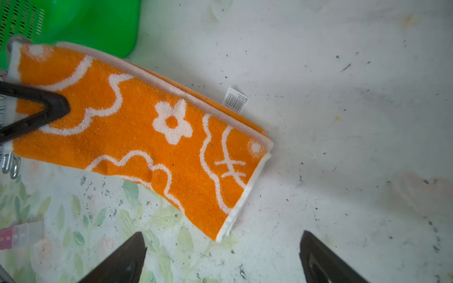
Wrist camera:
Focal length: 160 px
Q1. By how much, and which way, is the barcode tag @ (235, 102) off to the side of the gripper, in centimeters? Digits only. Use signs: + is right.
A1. 1.9

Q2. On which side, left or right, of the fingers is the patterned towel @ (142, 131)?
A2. left

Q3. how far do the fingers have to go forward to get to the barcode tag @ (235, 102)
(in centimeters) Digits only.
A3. 14.4

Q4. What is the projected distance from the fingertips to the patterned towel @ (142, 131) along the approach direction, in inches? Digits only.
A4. 4.0

